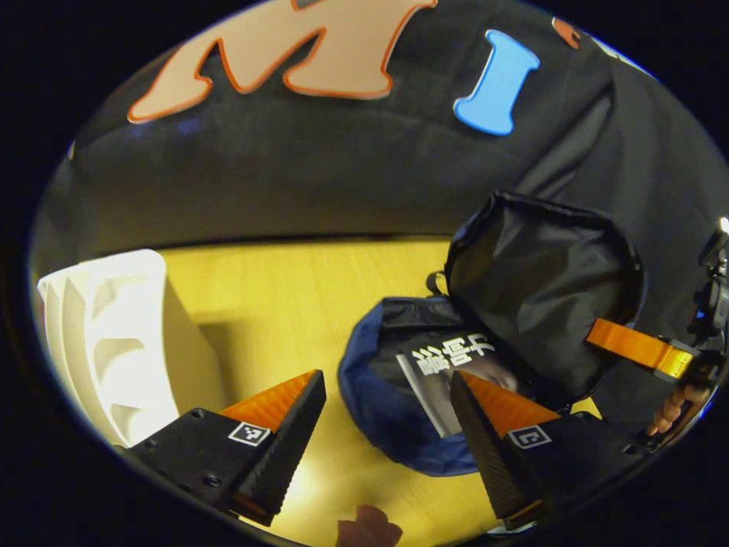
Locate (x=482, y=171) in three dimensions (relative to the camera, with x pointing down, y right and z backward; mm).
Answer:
(-233, 227, -401)

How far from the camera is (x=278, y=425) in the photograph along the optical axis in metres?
0.08

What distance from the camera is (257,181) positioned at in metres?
0.32

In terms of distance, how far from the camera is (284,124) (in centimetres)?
25.2

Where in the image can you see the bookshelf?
(127,342)

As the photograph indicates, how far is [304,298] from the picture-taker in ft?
1.28

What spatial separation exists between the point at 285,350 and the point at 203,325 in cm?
14.4

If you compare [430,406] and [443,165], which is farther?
[443,165]

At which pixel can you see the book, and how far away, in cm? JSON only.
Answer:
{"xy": [433, 387], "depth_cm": 26.9}

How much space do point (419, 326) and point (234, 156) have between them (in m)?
0.38

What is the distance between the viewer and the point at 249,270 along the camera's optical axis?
1.352ft

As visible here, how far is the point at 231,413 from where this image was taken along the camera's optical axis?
0.08 metres

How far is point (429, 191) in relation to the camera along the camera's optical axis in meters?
0.43

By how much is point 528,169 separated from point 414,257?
1.183ft

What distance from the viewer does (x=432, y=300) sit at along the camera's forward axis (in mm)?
348

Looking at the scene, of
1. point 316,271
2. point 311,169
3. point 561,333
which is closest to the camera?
point 561,333

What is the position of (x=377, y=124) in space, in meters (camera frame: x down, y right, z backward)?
(-0.240, 0.011, -0.287)

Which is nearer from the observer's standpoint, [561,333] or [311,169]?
[561,333]

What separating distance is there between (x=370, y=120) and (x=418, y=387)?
41.4 centimetres
